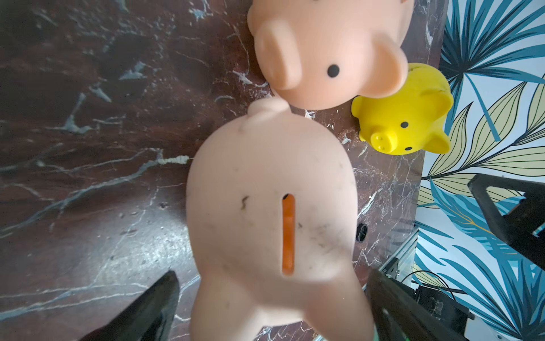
claw tip to the yellow piggy bank at (402, 121) distance: 23 centimeters
L/R of the peach piggy bank at (330, 53) w.r.t. gripper: right
Own-frame vertical gripper shift toward the peach piggy bank at (330, 53): up
the peach piggy bank at (330, 53) forward distance from tips along the approach axis: 6 centimeters
